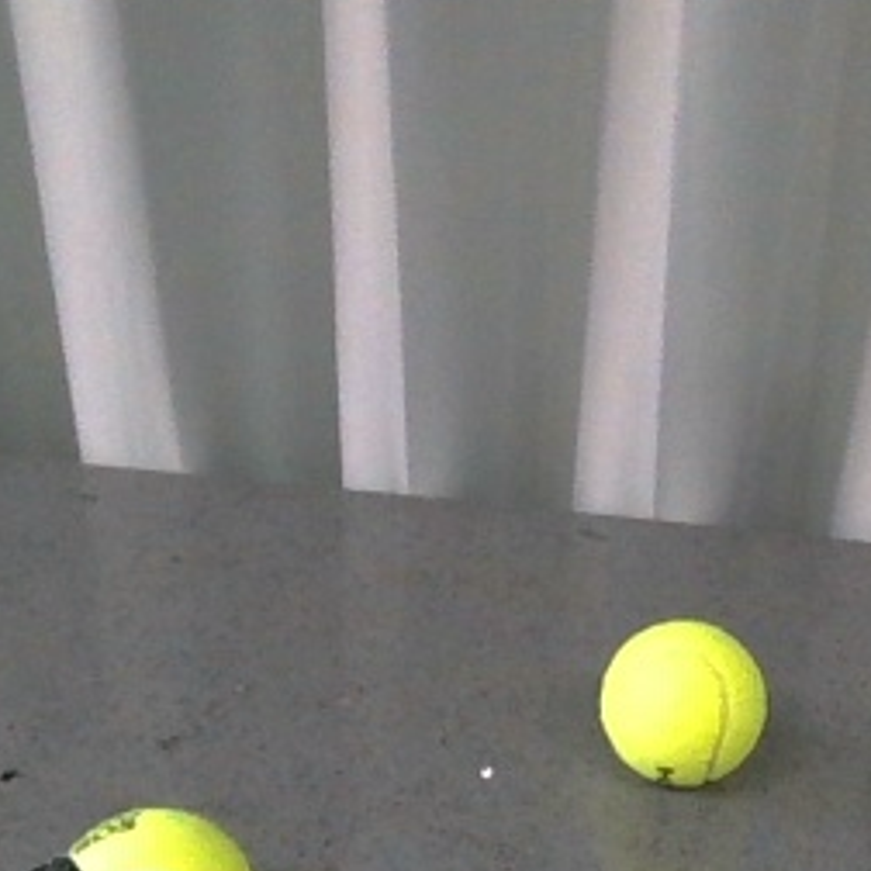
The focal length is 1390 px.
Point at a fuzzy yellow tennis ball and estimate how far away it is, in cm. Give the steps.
Pixel: (679, 689)
Edges: (684, 620), (684, 786)
Size in pixels = 786 - 620 = 166 px
Real size: about 6.6 cm
Distance = focal length * real size / size in pixels = 1390 * 6.6 / 166 = 55.3 cm
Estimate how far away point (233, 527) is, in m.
0.745
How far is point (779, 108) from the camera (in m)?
0.654
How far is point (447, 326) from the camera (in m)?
0.732
